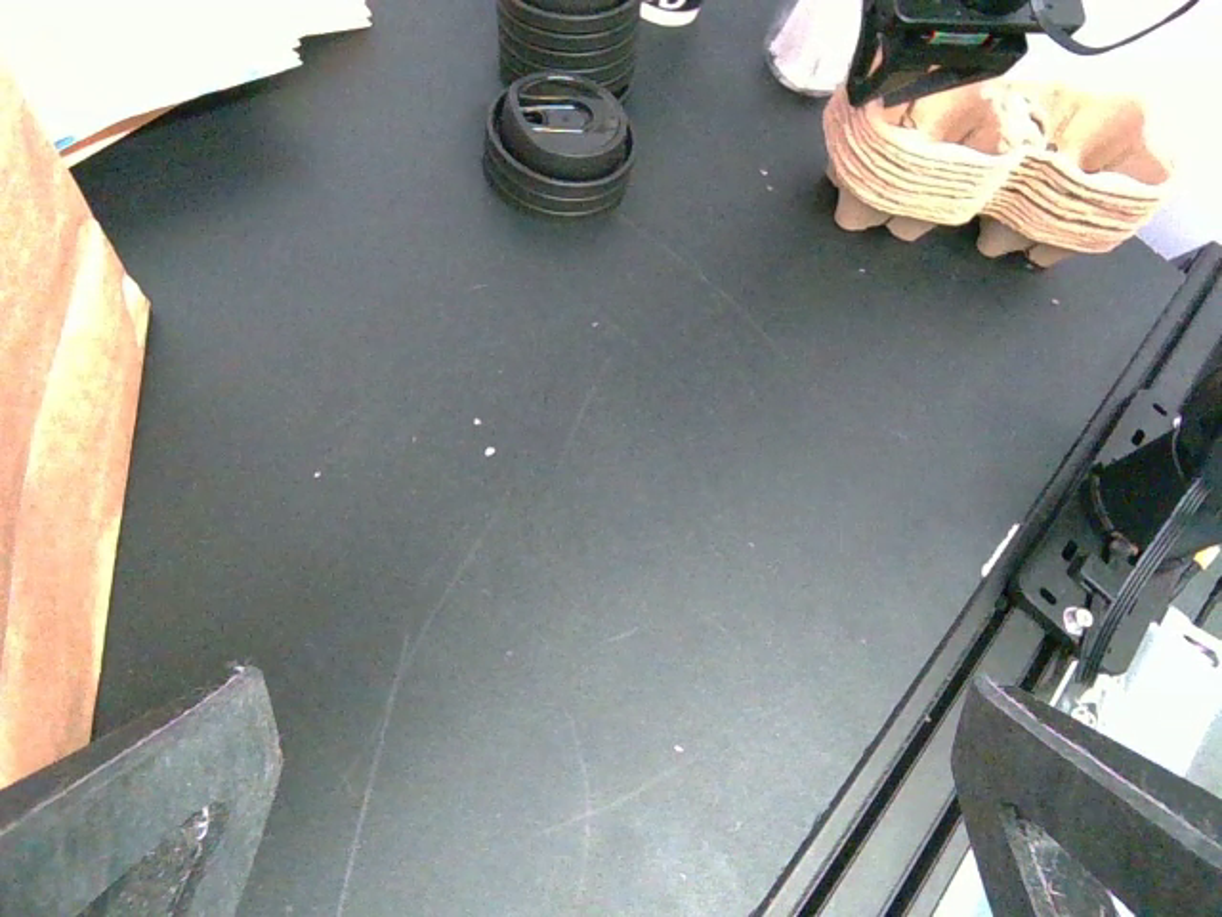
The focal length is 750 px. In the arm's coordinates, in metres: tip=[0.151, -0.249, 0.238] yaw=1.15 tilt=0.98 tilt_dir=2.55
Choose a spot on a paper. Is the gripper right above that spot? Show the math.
Paper: at (73, 314)
Where the gripper would land: (474, 824)
Error right in the picture ≈ -0.175 m
Error up in the picture ≈ 0.169 m
Picture right, in the arm's axes = (cos(yaw), sin(yaw)) = (cos(1.15), sin(1.15)) = (0.408, 0.913)
Picture up, in the arm's axes = (-sin(yaw), cos(yaw)) = (-0.913, 0.408)
Move = error right × picture right + error up × picture up = -0.175 × (0.408, 0.913) + 0.169 × (-0.913, 0.408) = (-0.226, -0.091) m
New position = tip + move = (0.151, -0.249) + (-0.226, -0.091) = (-0.075, -0.340) m
Distance to move = √((-0.226)² + (-0.091)²) = 0.244 m
Lined up (within 0.02 m)? 0.244 ≥ 0.02, so no
